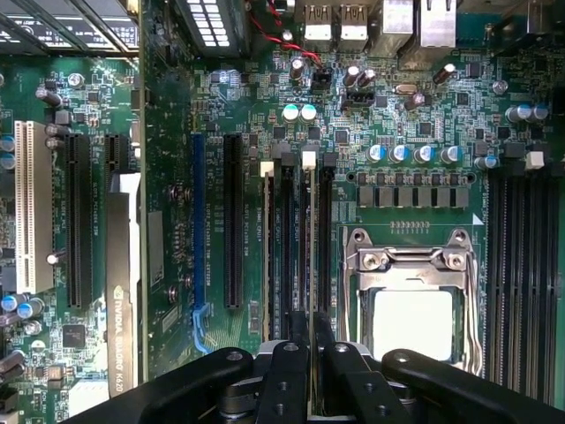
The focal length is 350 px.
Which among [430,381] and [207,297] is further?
[207,297]

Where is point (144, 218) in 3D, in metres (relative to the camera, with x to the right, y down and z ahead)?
(-0.046, 0.001, 0.116)

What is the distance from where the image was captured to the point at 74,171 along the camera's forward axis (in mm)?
176

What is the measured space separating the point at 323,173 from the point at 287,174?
19 mm

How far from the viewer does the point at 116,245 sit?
0.384ft

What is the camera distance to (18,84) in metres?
0.182

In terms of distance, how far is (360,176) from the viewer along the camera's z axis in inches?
7.37

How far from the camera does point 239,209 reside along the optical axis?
0.605 ft

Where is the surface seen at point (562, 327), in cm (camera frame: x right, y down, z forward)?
(15.7, 6.2, 19.2)

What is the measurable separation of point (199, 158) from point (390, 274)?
0.390 ft

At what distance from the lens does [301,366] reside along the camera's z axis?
0.320ft

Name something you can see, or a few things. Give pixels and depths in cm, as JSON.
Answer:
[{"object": "white latch", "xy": [308, 159], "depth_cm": 16.8}, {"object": "CPU socket", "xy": [410, 301], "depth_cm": 18.4}]

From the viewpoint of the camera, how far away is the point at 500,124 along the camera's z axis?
189mm

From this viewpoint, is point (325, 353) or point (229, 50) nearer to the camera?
point (325, 353)

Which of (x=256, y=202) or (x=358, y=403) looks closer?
(x=358, y=403)

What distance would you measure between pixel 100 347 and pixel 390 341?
0.156 meters

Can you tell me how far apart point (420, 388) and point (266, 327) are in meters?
0.102

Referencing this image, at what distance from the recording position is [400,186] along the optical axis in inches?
7.29
